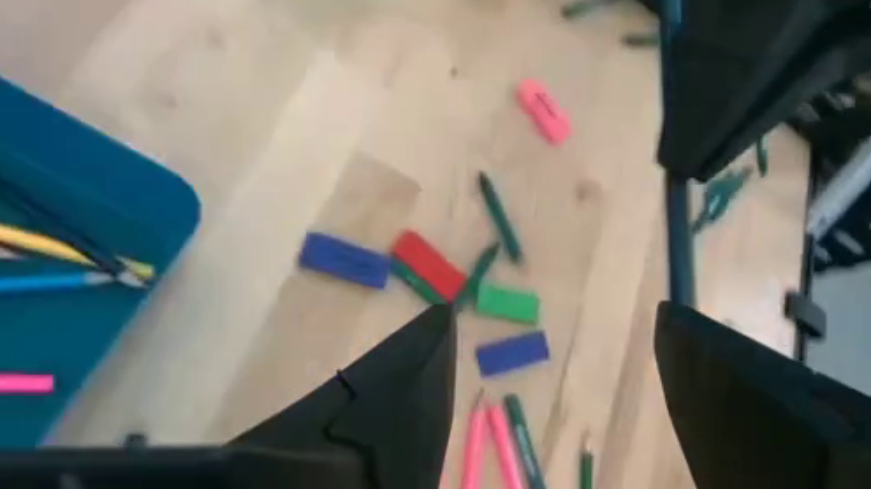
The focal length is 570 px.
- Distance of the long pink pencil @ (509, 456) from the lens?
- Maybe 0.351 m.
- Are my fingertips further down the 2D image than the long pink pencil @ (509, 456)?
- No.
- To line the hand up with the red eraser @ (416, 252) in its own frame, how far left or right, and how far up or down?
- Move the gripper 0.068 m to the left and 0.078 m down.
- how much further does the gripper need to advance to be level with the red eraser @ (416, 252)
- Estimated 0.233 m.
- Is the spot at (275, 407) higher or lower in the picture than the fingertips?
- The spot at (275, 407) is lower in the picture.
